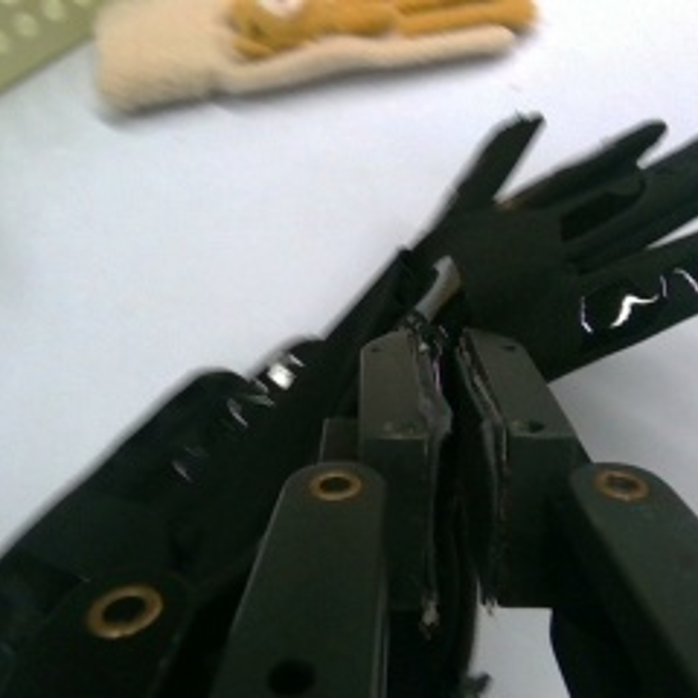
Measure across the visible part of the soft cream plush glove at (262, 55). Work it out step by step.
Real size: about 17.4 cm
Opposite edges: (100, 55), (495, 55)
Apparent size = 495 - 100 = 395 px
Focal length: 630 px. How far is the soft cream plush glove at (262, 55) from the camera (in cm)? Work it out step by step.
Distance = focal length * real size / apparent size = 630 * 17.4 / 395 = 27.8 cm
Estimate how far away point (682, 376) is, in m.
0.20
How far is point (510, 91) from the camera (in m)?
0.28
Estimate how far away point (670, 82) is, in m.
0.27
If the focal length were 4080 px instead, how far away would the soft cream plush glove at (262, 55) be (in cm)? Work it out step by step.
Distance = focal length * real size / apparent size = 4080 * 17.4 / 395 = 179.7 cm
